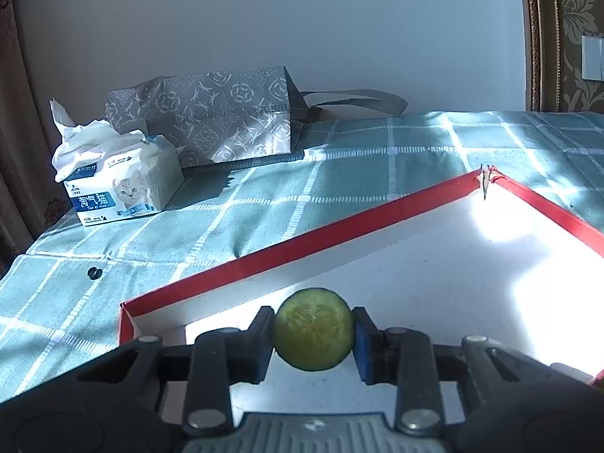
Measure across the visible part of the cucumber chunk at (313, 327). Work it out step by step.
Real size ~ 3.1 cm
Endpoints: (313, 287), (313, 371)
Size in pixels = 371 - 287 = 84 px
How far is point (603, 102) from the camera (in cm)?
54.4
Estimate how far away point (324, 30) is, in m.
0.658
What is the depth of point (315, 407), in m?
0.176
